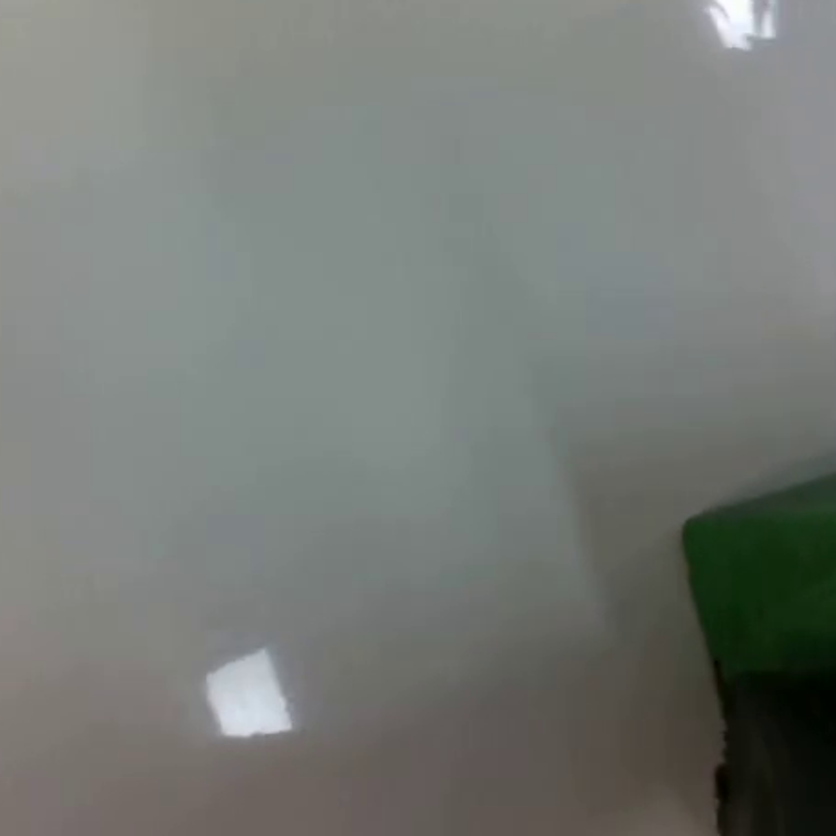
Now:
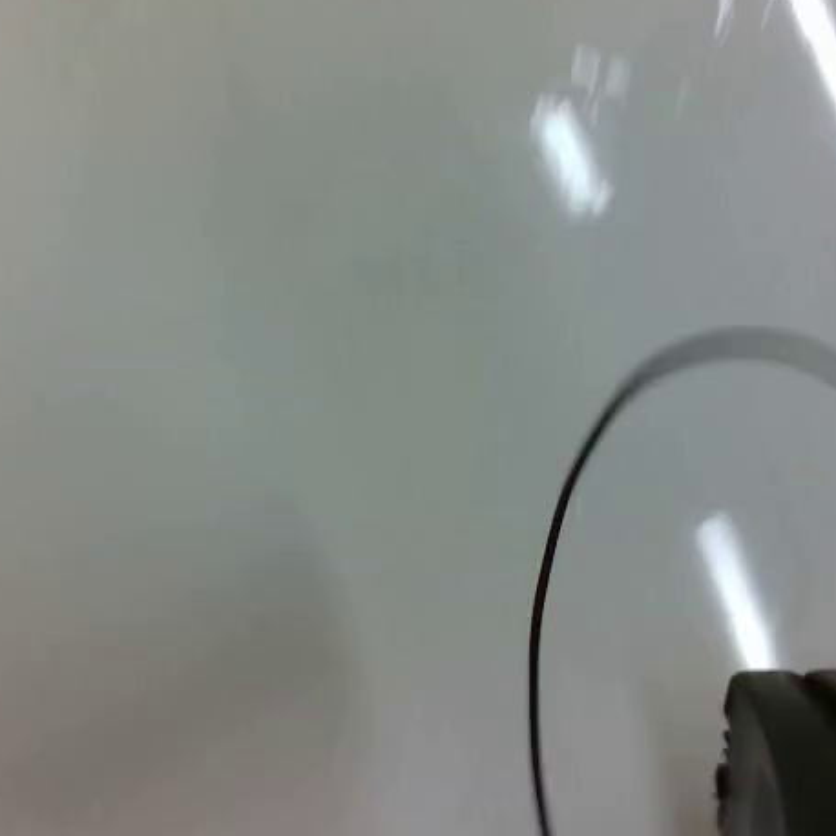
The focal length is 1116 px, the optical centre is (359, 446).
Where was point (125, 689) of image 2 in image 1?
[395, 251]
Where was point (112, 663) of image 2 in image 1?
[380, 219]
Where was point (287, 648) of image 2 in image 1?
[580, 231]
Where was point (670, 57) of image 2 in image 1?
out of view
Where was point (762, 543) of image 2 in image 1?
out of view
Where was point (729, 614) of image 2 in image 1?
out of view
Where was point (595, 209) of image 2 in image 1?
out of view
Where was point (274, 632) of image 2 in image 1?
[565, 209]
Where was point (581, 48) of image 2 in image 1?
out of view
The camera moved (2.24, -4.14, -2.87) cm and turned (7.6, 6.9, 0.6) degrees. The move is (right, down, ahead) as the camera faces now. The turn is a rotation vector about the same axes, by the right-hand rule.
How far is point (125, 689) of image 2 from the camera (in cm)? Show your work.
Same point in image 1: (395, 251)
Lens distortion: small
With the camera's turn undone = (395, 251) rotated by (-7.6, -6.9, -0.6) degrees = (259, 401)
Parallax in y = 401 - 689 = -288 px
Pixels from centre = 401 - 446 = -45 px
Depth = (focal length × move down - pixels from centre × move ahead) / parallax = (1116 × (-4.14) - (-45) × (-2.87)) / (-288) = (-4620.24 - 129.15) / (-288) = -4749.39 / (-288) = 16.5 cm
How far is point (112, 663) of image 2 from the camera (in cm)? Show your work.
Same point in image 1: (380, 219)
Lens distortion: small
With the camera's turn undone = (380, 219) rotated by (-7.6, -6.9, -0.6) degrees = (244, 370)
Parallax in y = 370 - 663 = -293 px
Pixels from centre = 370 - 446 = -76 px
Depth = (focal length × move down - pixels from centre × move ahead) / parallax = (1116 × (-4.14) - (-76) × (-2.87)) / (-293) = (-4620.24 - 218.12) / (-293) = -4838.36 / (-293) = 16.5 cm
